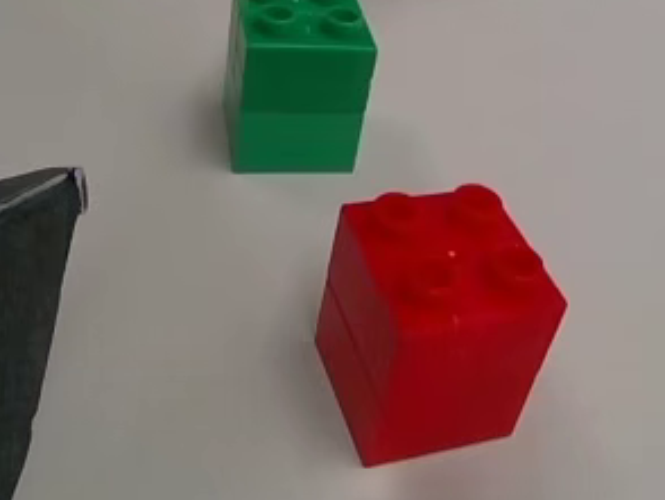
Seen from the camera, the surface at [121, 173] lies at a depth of 0.219 m.
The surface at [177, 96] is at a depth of 0.244 m.
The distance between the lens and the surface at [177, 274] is 0.197 m.
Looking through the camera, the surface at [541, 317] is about 0.152 m away.
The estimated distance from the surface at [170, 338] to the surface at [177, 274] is 0.018 m.
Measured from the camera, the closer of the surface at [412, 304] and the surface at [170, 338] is the surface at [412, 304].
